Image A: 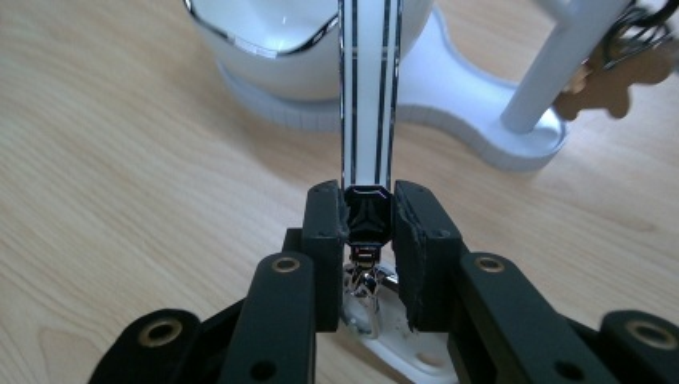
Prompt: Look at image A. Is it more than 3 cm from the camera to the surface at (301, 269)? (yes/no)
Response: yes

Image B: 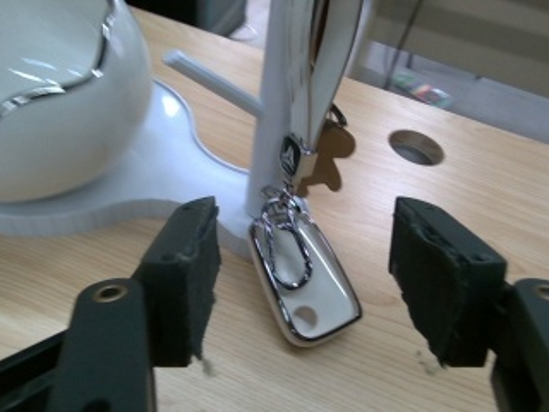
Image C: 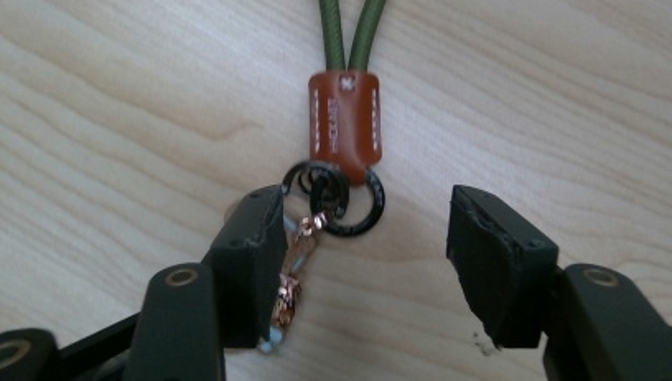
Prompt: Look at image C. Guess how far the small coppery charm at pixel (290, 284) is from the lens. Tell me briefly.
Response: Depth: 13.3 cm.

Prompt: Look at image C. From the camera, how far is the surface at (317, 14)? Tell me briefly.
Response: Somewhere near 13.6 cm.

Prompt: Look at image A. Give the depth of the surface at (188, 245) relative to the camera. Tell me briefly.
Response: 18.5 cm from the camera.

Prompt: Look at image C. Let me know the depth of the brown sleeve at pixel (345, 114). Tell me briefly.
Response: The brown sleeve at pixel (345, 114) sits about 12.4 cm away.

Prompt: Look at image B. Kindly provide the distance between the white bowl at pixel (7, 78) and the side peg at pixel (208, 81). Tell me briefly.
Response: Roughly 14.9 cm in a straight line.

